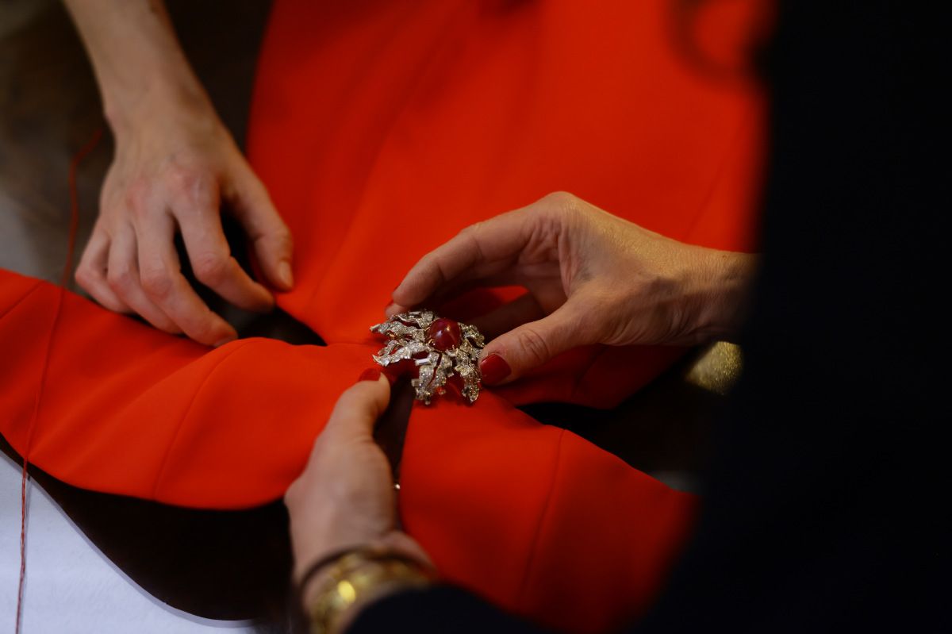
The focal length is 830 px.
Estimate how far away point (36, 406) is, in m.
0.462
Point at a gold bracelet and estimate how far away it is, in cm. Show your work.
Pixel: (361, 584)
Edge pixels: (308, 610), (413, 559)
Apparent size = sqrt((413 - 308)**2 + (610 - 559)**2) = 117 px
Actual size ~ 4.9 cm
Distance from the camera = focal length * actual size / apparent size = 830 * 4.9 / 117 = 34.8 cm
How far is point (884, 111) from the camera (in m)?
0.285
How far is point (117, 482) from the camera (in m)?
0.424
